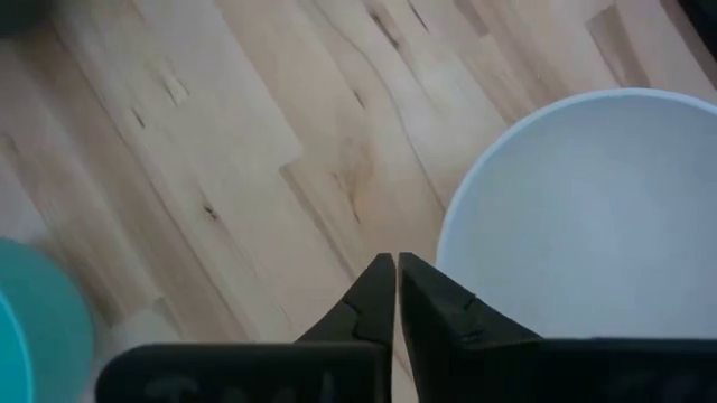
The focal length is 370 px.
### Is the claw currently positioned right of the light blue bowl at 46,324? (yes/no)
yes

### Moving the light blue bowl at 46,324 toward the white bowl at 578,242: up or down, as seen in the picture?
up

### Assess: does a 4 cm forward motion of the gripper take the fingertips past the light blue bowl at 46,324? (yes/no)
no

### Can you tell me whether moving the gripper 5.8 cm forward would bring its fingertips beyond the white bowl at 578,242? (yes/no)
no

